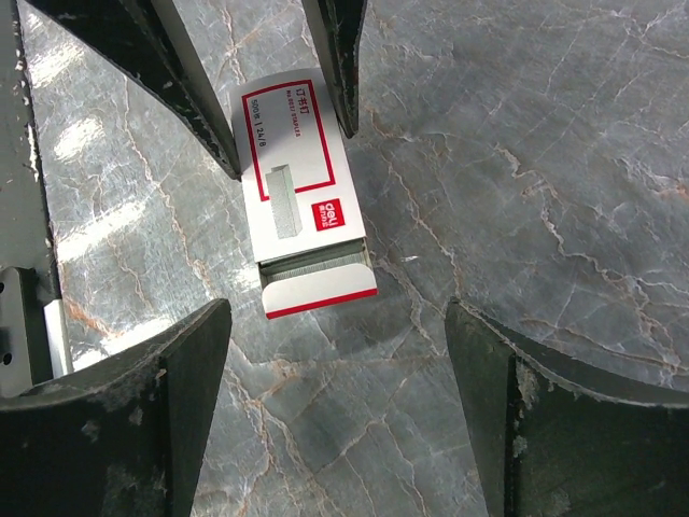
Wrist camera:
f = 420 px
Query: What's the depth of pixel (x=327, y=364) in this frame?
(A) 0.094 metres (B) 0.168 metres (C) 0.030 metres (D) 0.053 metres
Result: B
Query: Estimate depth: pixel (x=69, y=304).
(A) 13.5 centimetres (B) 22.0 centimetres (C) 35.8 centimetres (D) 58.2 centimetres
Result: B
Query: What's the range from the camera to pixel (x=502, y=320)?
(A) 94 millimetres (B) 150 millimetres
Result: B
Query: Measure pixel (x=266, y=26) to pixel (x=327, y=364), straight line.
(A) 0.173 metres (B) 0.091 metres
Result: A
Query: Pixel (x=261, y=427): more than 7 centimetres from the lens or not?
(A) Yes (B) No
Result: A
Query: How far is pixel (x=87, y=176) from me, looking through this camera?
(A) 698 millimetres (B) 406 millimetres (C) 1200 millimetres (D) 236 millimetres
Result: D
